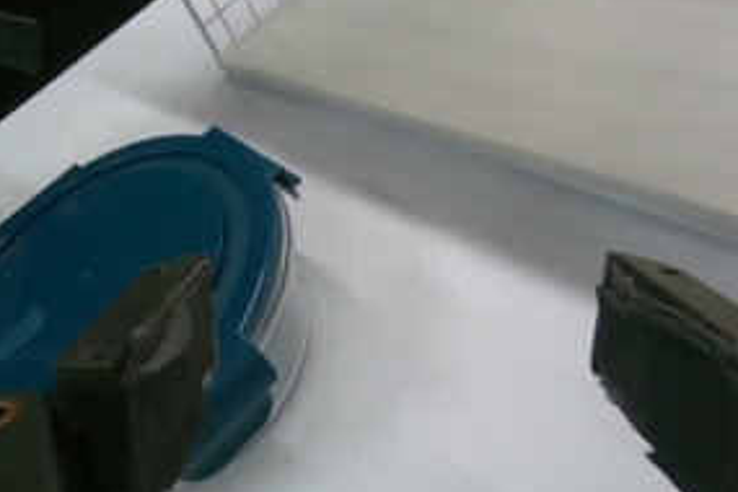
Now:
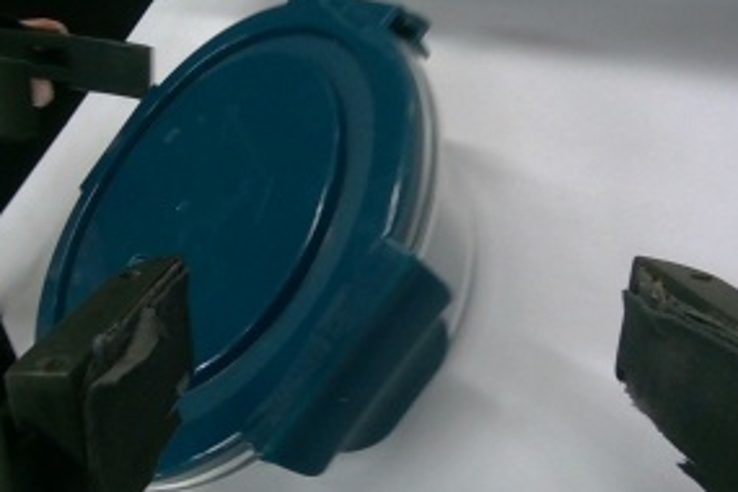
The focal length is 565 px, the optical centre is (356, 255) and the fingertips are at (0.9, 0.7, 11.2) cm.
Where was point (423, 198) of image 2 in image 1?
[272, 302]
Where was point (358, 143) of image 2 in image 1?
[235, 253]
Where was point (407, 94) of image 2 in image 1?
[274, 224]
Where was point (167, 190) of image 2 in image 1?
[72, 258]
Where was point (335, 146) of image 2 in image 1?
[218, 252]
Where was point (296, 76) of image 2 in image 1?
[196, 193]
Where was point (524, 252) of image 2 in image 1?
[344, 352]
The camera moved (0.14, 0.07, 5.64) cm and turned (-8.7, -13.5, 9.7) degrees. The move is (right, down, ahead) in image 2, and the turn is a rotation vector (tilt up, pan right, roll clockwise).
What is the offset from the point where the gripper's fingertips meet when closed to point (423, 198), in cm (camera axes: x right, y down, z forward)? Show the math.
In image 1: (272, 302)
Lens distortion: small
With the camera's turn undone = (272, 302) rotated by (8.7, 13.5, -9.7) degrees = (407, 218)
Disparity in y = 218 - 198 = 20 px
Pixels from centre = 218 - 255 = -37 px
Depth = (focal length · move down - pixels from centre · move ahead) / disparity = (565 · 0.07 - (-37) · 5.64) / 20 = (39.55 - (-208.68)) / 20 = 248.23 / 20 = 12.4 cm
Right of the camera = (x - centre x) · depth / focal length = (423 - 356) · 12.4 / 565 = 1.5 cm
Down from the camera = (y - centre y) · depth / focal length = (198 - 255) · 12.4 / 565 = -1.3 cm
Offset = (right, down, depth) - fingertips = (1.5, -1.3, 12.4) - (0.9, 0.7, 11.2) = (0.6, -2.0, 1.2) cm
Between the fingers? no
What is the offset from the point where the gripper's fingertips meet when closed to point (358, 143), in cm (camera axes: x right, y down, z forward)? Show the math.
In image 1: (235, 253)
Lens distortion: small
With the camera's turn undone = (235, 253) rotated by (8.7, 13.5, -9.7) degrees = (363, 177)
Disparity in y = 177 - 143 = 34 px
Pixels from centre = 177 - 255 = -78 px
Depth = (focal length · move down - pixels from centre · move ahead) / disparity = (565 · 0.07 - (-78) · 5.64) / 34 = (39.55 - (-439.92)) / 34 = 479.47 / 34 = 14.1 cm
Right of the camera = (x - centre x) · depth / focal length = (358 - 356) · 14.1 / 565 = 0.0 cm
Down from the camera = (y - centre y) · depth / focal length = (143 - 255) · 14.1 / 565 = -2.8 cm
Offset = (right, down, depth) - fingertips = (0.0, -2.8, 14.1) - (0.9, 0.7, 11.2) = (-0.9, -3.5, 2.9) cm
Between the fingers? no
